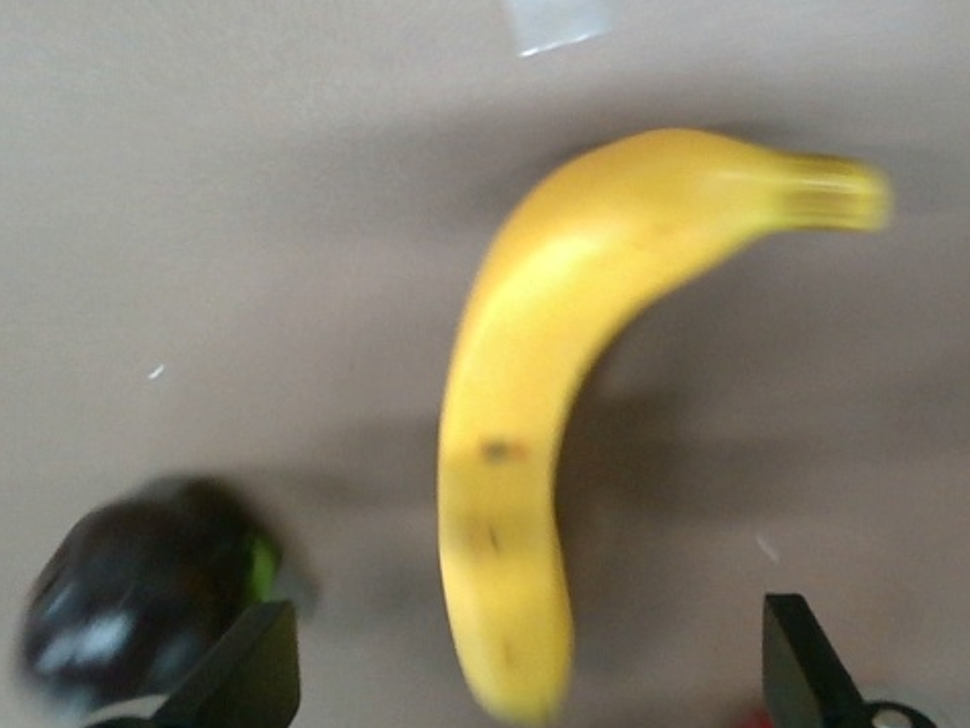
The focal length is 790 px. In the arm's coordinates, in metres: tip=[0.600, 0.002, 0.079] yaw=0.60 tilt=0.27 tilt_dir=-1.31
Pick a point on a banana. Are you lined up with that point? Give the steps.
Banana: at (634, 217)
Going straight down, the gripper lands at: (573, 438)
Offset right in the image ≈ 0.019 m
Offset up in the image ≈ 0.074 m
Image right, in the arm's axes = (cos(yaw), sin(yaw)) = (cos(0.60), sin(0.60)) = (0.825, 0.565)
Image up, in the arm's axes = (-sin(yaw), cos(yaw)) = (-0.565, 0.825)
Move = offset right × image right + offset up × image up = 0.019 × (0.825, 0.565) + 0.074 × (-0.565, 0.825) = (-0.026, 0.072) m
New position = tip + move = (0.600, 0.002) + (-0.026, 0.072) = (0.574, 0.074) m
Distance to move = √((-0.026)² + 0.072²) = 0.077 m
Lined up (within 0.02 m)? 0.077 ≥ 0.02, so no
